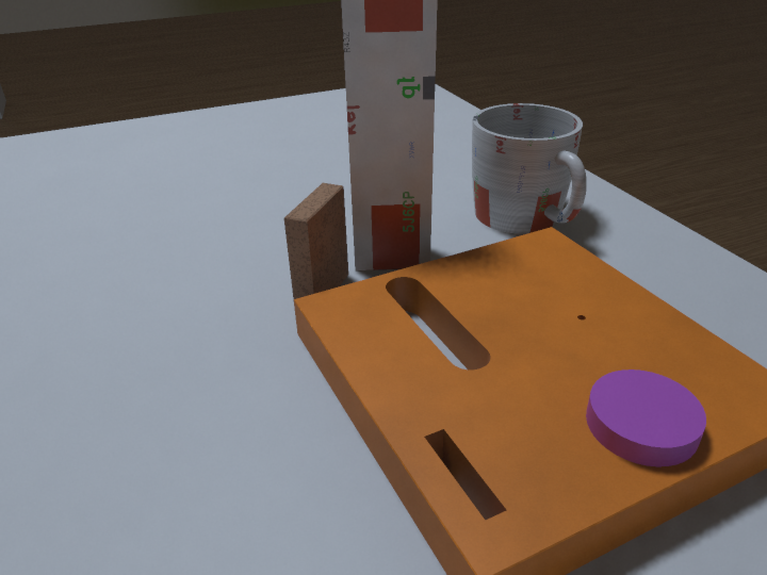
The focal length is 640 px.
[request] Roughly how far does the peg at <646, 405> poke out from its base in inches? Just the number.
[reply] 0.5
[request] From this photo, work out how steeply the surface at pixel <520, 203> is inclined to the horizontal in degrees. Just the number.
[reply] 84
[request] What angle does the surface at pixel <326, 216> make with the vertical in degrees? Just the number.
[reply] 0
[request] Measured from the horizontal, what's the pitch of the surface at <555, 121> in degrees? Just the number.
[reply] 89
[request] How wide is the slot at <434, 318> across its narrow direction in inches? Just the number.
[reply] 0.9
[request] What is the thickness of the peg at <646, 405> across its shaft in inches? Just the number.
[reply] 1.9
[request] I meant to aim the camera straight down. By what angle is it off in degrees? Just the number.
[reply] 56
